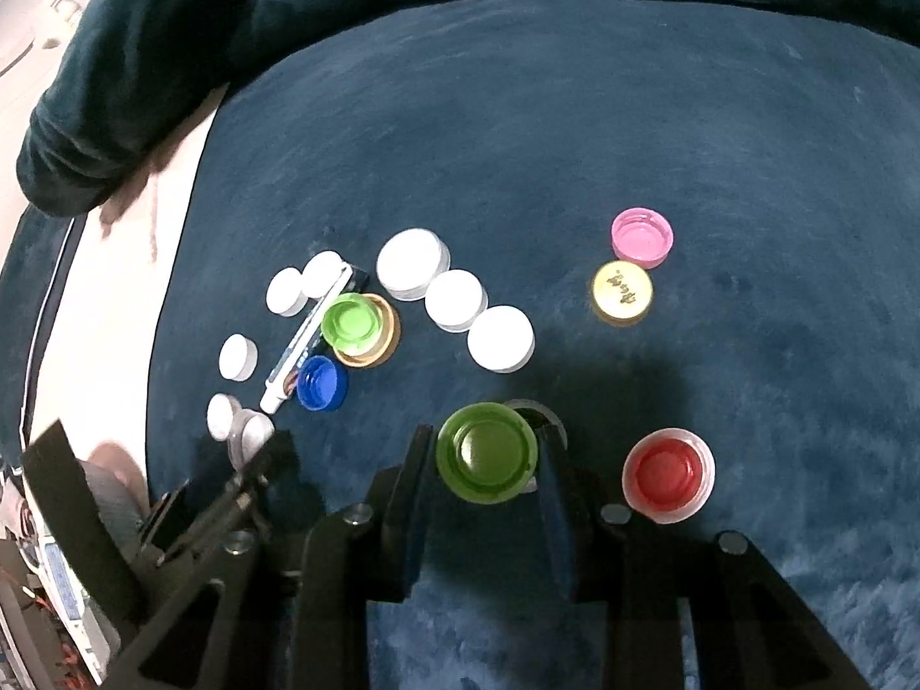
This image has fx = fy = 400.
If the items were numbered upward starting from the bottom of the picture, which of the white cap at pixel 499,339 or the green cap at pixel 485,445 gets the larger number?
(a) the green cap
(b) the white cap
b
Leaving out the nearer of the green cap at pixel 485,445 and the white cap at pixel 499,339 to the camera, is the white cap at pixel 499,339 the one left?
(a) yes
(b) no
a
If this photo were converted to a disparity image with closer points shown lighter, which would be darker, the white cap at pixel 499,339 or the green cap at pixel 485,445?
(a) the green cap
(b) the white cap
b
